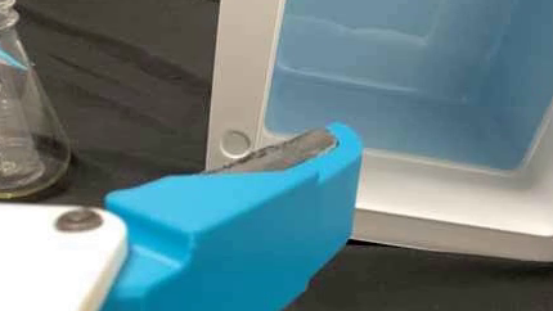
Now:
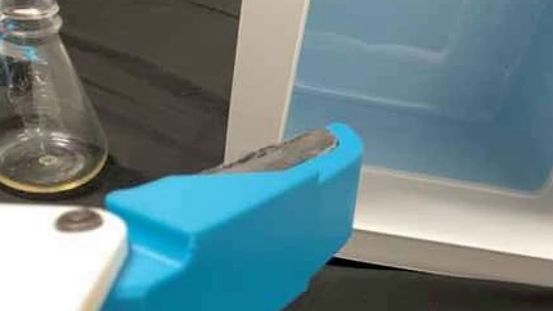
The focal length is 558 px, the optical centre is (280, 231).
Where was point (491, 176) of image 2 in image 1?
[471, 156]
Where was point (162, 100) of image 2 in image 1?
[147, 86]
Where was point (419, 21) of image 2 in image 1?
[399, 3]
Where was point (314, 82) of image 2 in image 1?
[295, 65]
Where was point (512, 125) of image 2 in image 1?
[491, 106]
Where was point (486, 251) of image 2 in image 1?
[464, 227]
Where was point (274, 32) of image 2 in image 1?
[253, 14]
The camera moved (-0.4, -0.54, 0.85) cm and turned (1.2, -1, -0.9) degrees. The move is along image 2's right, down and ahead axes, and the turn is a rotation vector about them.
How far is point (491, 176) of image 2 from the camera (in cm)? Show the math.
Same point in image 1: (471, 156)
Lens distortion: small
Corrected for the turn = (471, 156) rotated by (-1.2, 1, 0.9) degrees = (483, 171)
Shift in x = 483 - 491 = -8 px, too small to triangulate
Depth: about 43.6 cm
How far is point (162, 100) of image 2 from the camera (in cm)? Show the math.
Same point in image 1: (147, 86)
Lens distortion: small
Corrected for the turn = (147, 86) rotated by (-1.2, 1, 0.9) degrees = (160, 97)
Shift in y = 97 - 100 = -3 px, too small to triangulate
Depth: about 52.3 cm
